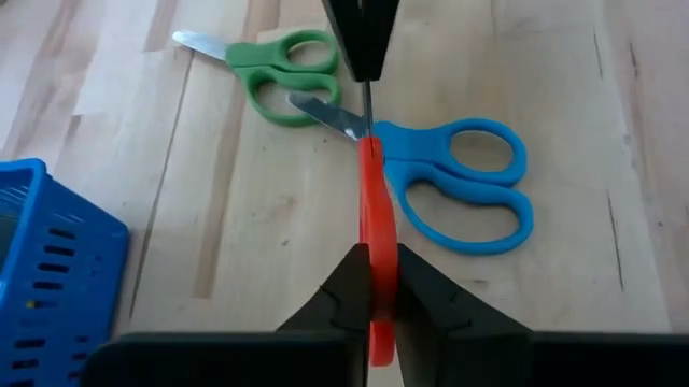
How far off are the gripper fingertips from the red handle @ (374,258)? Around 0.8in, I'd say.
